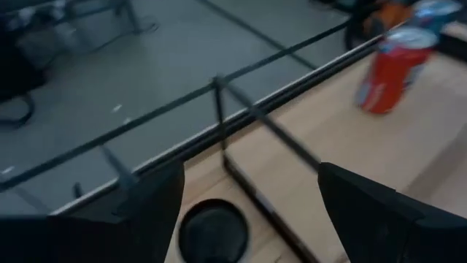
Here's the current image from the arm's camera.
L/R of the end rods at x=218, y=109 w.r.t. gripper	Left.
